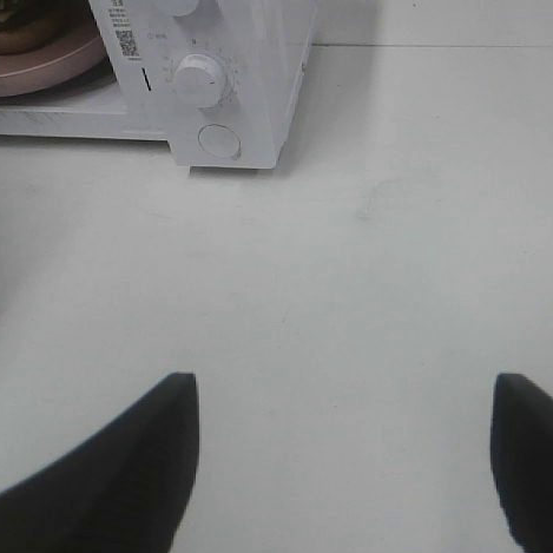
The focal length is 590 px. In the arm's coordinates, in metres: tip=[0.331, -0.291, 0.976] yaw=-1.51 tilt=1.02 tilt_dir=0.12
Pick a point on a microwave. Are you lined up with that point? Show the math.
Microwave: pixel (198, 76)
Going straight down, the gripper lands: below the image
Error right in the image ~ -0.119 m
Error up in the image ~ 0.332 m
Image right, in the arm's axes = (cos(yaw), sin(yaw)) = (cos(-1.51), sin(-1.51)) = (0.061, -0.998)
Image up, in the arm's axes = (-sin(yaw), cos(yaw)) = (0.998, 0.061)
Move = error right * image right + error up * image up = -0.119 * (0.061, -0.998) + 0.332 * (0.998, 0.061) = (0.324, 0.139) m
New position = tip + move = (0.331, -0.291) + (0.324, 0.139) = (0.655, -0.152) m
Length of the move = sqrt(0.324**2 + 0.139**2) = 0.353 m
Lined up (within 0.02 m)? 0.353 >= 0.02, so no
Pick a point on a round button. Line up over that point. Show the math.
Round button: pixel (217, 138)
Going straight down, the gripper lands: below the image
Error right in the image ~ -0.124 m
Error up in the image ~ 0.342 m
Image right, in the arm's axes = (cos(yaw), sin(yaw)) = (cos(-1.51), sin(-1.51)) = (0.061, -0.998)
Image up, in the arm's axes = (-sin(yaw), cos(yaw)) = (0.998, 0.061)
Move = error right * image right + error up * image up = -0.124 * (0.061, -0.998) + 0.342 * (0.998, 0.061) = (0.334, 0.145) m
New position = tip + move = (0.331, -0.291) + (0.334, 0.145) = (0.665, -0.146) m
Length of the move = sqrt(0.334**2 + 0.145**2) = 0.364 m
Lined up before the move (within 0.02 m)? 0.364 >= 0.02, so no
